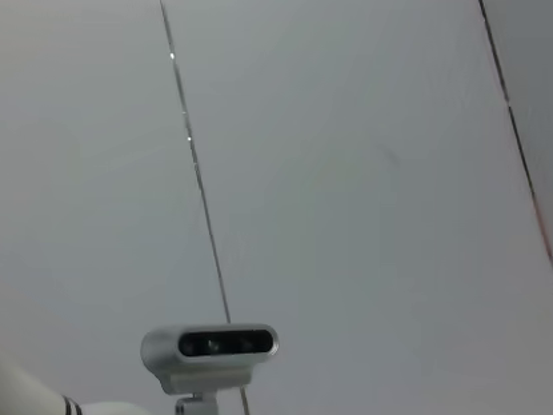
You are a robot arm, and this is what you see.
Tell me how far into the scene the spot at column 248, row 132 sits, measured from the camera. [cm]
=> 93.3cm
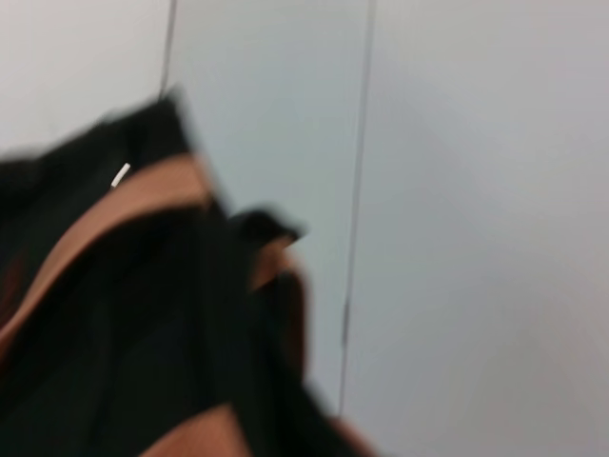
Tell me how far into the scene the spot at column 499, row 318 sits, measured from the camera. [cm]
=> 51.6cm
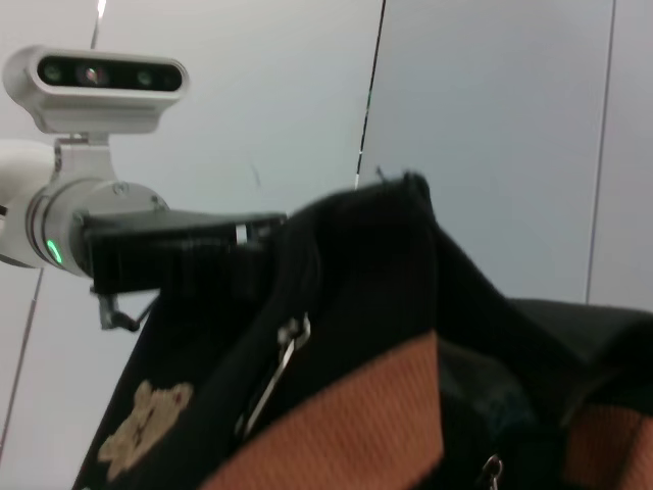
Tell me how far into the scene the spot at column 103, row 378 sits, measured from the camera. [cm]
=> 73.4cm
